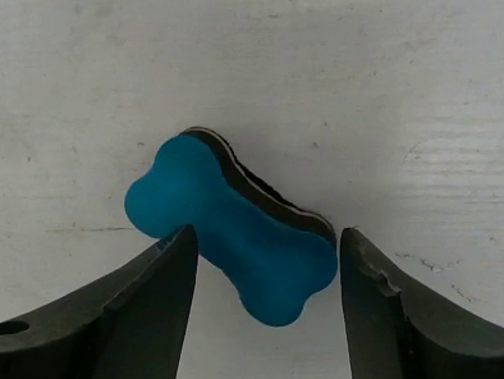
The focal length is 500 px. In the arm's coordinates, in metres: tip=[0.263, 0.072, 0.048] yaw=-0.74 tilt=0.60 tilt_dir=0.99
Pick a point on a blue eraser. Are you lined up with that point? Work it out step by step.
Blue eraser: pixel (271, 246)
Spot straight below the gripper: (275, 217)
Error right in the image ≈ -0.001 m
Error up in the image ≈ -0.009 m
Image right, in the arm's axes = (cos(yaw), sin(yaw)) = (cos(-0.74), sin(-0.74)) = (0.738, -0.674)
Image up, in the arm's axes = (-sin(yaw), cos(yaw)) = (0.674, 0.738)
Move = error right * image right + error up * image up = -0.001 * (0.738, -0.674) + (-0.009) * (0.674, 0.738) = (-0.007, -0.006) m
New position = tip + move = (0.263, 0.072) + (-0.007, -0.006) = (0.256, 0.066) m
Distance to move = sqrt((-0.007)^2 + (-0.006)^2) = 0.009 m
Lined up (within 0.02 m)? 0.009 < 0.02, so yes
